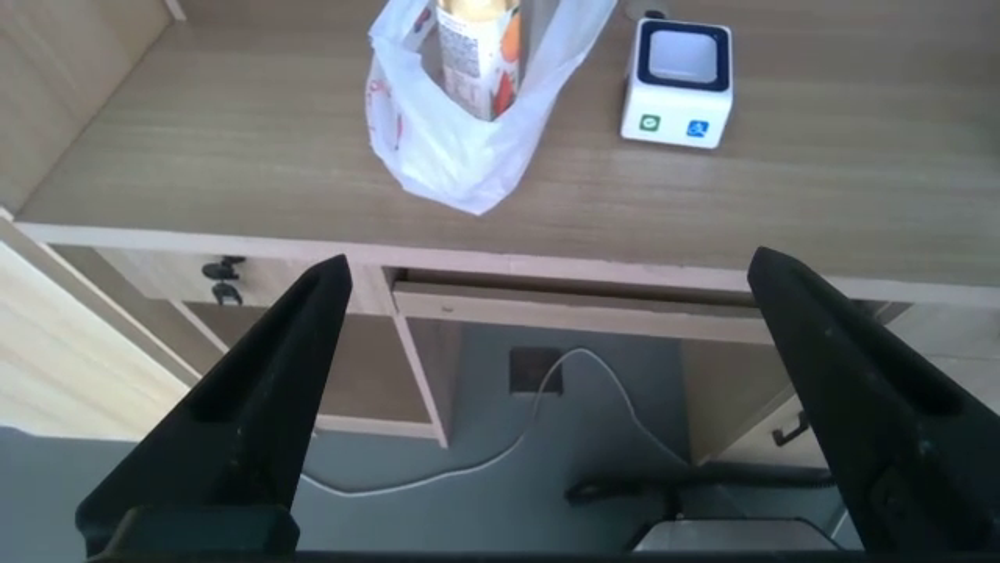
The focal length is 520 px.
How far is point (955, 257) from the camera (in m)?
0.441
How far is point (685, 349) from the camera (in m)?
1.126
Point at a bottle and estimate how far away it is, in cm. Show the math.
Position in the image: (485, 78)
Endpoints: (442, 60), (517, 60)
Size in pixels = 517 - 442 = 75 px
Real size ≈ 6.6 cm
Distance = focal length × real size / size in pixels = 520 × 6.6 / 75 = 45.8 cm
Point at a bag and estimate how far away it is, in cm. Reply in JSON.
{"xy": [457, 157], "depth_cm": 37.1}
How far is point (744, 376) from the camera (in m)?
0.815
